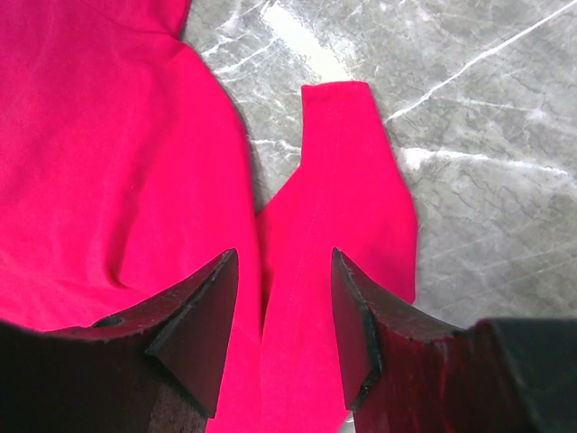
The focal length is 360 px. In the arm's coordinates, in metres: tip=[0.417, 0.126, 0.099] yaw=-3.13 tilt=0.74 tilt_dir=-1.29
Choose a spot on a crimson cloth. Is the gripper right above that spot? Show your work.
Crimson cloth: pixel (124, 162)
Going straight down, the gripper lands at: (317, 225)
Offset right in the picture ≈ -0.137 m
Offset up in the picture ≈ 0.039 m
Picture right, in the arm's axes = (cos(yaw), sin(yaw)) = (cos(-3.13), sin(-3.13)) = (-1.000, -0.012)
Picture up, in the arm's axes = (-sin(yaw), cos(yaw)) = (0.012, -1.000)
Move = offset right × picture right + offset up × picture up = -0.137 × (-1.000, -0.012) + 0.039 × (0.012, -1.000) = (0.137, -0.037) m
New position = tip + move = (0.417, 0.126) + (0.137, -0.037) = (0.554, 0.089) m
Distance to move = √(0.137² + (-0.037)²) = 0.142 m
Lined up (within 0.02 m)? 0.142 ≥ 0.02, so no
